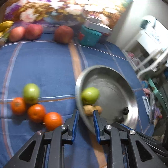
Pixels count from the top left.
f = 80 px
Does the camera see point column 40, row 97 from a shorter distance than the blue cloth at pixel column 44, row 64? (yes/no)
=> yes
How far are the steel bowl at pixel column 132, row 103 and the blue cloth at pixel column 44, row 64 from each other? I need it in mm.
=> 322
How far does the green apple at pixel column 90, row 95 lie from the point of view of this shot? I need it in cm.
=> 17.4
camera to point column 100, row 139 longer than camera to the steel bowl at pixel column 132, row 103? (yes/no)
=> no
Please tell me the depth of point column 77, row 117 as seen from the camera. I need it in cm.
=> 9.3
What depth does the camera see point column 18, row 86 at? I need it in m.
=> 0.141
